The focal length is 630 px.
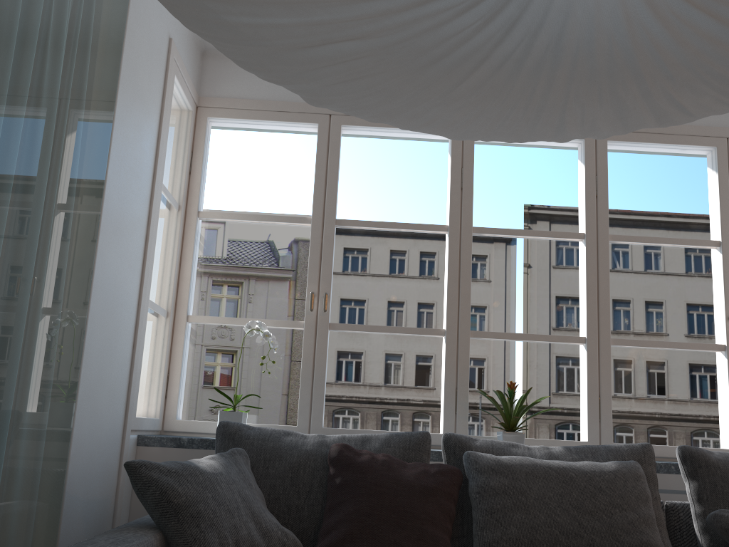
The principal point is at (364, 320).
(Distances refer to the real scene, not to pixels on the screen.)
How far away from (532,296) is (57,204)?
53619 millimetres

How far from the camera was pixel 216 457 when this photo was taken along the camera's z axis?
2.14 meters

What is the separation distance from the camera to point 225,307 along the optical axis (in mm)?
61135

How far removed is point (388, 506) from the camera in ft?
6.86

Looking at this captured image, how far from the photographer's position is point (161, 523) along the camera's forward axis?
1.84 meters

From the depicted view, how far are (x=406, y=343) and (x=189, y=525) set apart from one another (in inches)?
2246

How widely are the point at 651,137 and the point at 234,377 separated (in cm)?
5887

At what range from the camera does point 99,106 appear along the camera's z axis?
2083 millimetres

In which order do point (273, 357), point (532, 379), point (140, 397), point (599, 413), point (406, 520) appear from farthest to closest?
point (273, 357), point (532, 379), point (140, 397), point (599, 413), point (406, 520)

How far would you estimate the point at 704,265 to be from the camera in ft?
156

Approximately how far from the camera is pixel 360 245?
6072cm

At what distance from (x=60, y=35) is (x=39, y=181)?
1.44ft

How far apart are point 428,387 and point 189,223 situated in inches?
2169

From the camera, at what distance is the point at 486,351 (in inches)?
2215

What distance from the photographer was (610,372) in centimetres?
304

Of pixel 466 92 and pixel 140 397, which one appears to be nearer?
pixel 466 92

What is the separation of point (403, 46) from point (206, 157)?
40506 mm

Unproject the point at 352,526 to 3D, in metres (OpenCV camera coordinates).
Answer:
(-0.04, 0.67, 2.05)

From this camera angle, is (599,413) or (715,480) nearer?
(715,480)

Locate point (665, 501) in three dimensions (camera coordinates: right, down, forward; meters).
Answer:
(1.26, 0.75, 2.63)

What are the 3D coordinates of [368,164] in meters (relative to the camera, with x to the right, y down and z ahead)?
(0.18, -7.29, 29.31)

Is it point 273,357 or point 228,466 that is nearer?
point 228,466

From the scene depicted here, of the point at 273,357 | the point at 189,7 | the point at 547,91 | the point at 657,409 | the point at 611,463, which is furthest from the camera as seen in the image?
the point at 273,357
